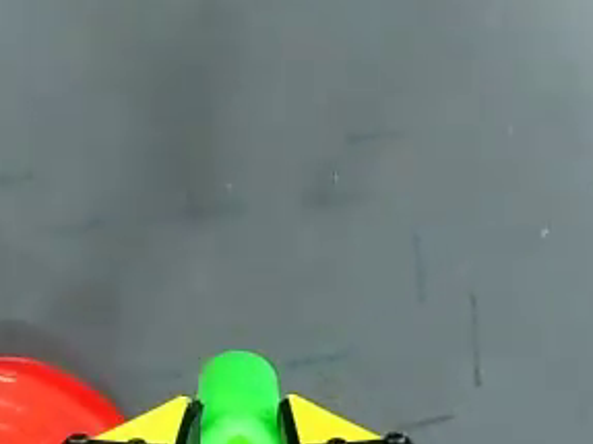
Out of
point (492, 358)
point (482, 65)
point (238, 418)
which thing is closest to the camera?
point (238, 418)

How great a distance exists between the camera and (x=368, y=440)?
9.6 centimetres

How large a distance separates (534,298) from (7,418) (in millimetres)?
310

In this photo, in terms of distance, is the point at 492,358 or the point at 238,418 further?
the point at 492,358

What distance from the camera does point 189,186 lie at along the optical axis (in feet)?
0.737

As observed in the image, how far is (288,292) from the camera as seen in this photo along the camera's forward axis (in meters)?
0.224

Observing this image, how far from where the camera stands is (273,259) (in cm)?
22.5

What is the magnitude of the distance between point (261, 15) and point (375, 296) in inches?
6.83

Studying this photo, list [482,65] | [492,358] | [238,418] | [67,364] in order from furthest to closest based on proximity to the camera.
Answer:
[482,65], [492,358], [67,364], [238,418]

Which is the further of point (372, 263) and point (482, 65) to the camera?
point (482, 65)

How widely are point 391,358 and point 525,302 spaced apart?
9.2cm

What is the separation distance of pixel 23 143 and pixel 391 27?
0.759ft

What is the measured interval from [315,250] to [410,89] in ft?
0.361

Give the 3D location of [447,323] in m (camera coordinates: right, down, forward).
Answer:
(0.085, 0.055, 0.230)

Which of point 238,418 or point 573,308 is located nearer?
point 238,418

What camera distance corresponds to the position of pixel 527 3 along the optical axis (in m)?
0.263

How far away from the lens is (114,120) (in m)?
0.225

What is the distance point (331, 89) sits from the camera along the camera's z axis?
0.780ft

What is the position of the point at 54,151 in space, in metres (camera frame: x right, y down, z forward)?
(-0.136, -0.042, 0.220)

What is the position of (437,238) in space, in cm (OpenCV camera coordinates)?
(7.8, 0.9, 23.4)

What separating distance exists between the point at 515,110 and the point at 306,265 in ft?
0.547

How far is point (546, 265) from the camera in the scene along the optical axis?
0.240 meters

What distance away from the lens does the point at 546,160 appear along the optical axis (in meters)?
0.248
